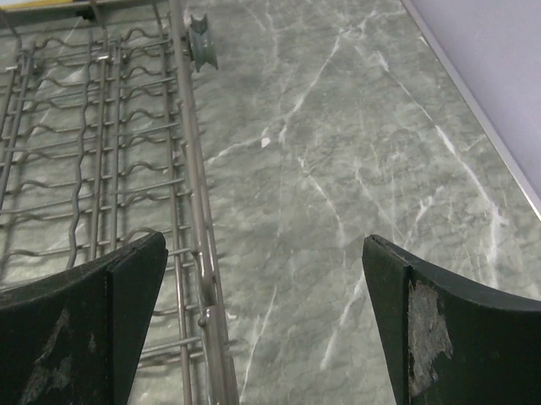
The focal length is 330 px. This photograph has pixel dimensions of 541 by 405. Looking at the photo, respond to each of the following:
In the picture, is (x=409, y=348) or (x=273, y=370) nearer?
(x=409, y=348)

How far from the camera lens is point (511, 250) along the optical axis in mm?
241

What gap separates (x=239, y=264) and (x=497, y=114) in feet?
0.96

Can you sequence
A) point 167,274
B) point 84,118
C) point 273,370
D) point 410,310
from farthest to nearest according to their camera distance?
point 84,118
point 167,274
point 273,370
point 410,310

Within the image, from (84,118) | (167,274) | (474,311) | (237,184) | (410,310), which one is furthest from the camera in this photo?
(84,118)

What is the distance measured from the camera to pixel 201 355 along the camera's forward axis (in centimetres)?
20.3

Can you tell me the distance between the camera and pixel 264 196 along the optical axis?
26.0cm

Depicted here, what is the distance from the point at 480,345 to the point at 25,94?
0.39 metres

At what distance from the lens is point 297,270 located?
0.23 m

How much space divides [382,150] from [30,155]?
0.30m

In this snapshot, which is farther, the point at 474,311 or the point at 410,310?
the point at 410,310

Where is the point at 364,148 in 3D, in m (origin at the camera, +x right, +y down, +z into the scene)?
(0.075, -0.045, 0.285)

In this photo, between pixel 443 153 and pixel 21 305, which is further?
pixel 443 153

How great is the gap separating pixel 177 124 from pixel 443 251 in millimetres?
238

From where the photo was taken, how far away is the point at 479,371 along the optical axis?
0.213 ft

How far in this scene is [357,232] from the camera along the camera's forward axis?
0.807ft

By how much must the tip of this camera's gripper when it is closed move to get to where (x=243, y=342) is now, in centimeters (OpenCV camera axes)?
(-1.8, 7.3, 5.8)

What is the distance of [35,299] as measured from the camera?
7.4 cm

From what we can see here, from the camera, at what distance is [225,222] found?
24.8 centimetres

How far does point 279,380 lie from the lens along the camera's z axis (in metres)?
0.20

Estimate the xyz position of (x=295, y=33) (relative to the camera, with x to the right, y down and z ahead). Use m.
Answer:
(0.020, -0.183, 0.362)

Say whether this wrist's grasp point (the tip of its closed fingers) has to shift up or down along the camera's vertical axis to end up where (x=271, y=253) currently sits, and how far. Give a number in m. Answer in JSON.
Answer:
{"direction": "down", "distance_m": 0.021}

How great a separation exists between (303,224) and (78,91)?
24.6 centimetres

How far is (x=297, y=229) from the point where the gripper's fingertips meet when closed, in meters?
0.10

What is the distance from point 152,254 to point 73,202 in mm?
162

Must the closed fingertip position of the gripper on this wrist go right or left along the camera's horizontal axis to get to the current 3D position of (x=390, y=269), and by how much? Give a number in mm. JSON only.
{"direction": "right", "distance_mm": 41}

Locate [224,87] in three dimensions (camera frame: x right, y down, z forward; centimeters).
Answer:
(-5.0, -10.9, 31.9)
